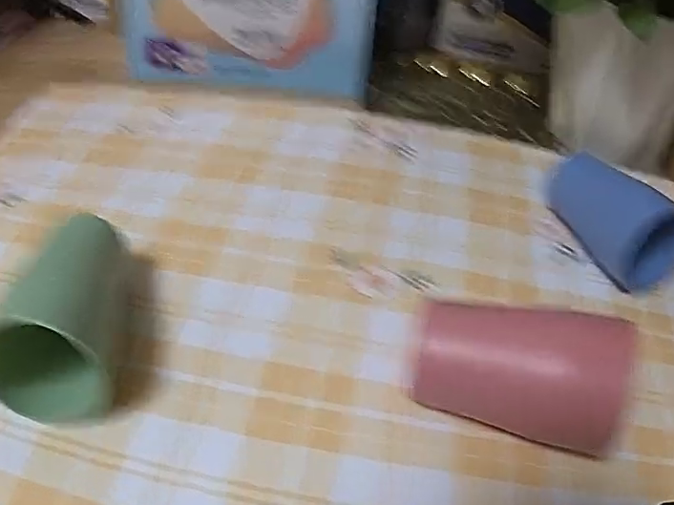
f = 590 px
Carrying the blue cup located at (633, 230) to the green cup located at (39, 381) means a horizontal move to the left in the frame.
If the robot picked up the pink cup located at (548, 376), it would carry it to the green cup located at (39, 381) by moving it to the left in the frame.
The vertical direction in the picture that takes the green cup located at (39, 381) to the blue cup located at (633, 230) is up.
